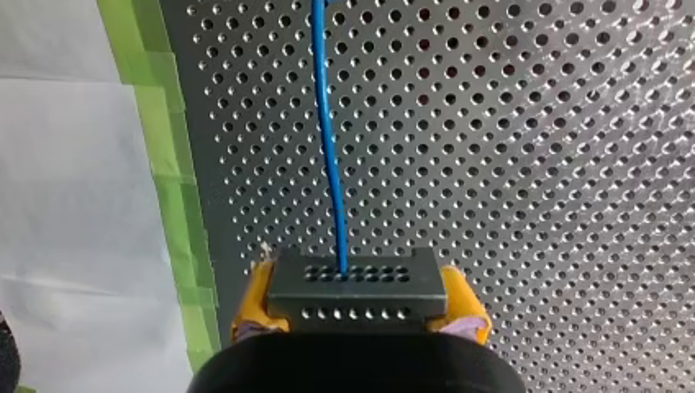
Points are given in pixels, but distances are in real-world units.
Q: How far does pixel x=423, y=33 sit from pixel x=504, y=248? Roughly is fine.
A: The distance is about 20 cm.
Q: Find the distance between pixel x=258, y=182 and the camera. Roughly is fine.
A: Around 43 cm.
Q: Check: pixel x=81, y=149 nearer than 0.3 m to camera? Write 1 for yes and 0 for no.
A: 0
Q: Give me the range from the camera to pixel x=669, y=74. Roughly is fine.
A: Roughly 34 cm.
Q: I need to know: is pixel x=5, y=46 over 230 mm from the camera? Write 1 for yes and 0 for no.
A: 1
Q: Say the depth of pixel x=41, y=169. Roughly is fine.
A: Maybe 48 cm.
